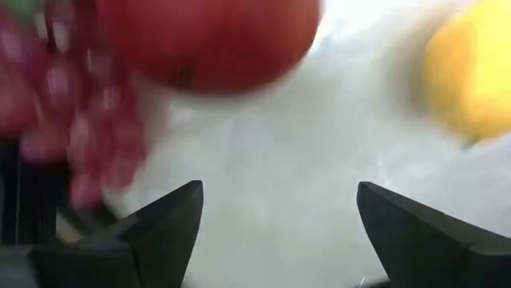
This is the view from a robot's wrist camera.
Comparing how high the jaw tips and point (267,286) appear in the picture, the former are higher.
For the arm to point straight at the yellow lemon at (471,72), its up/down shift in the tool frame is 46 millimetres up.
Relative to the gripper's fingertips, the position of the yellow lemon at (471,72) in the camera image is higher.
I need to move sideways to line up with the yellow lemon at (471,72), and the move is 101 millimetres to the right.
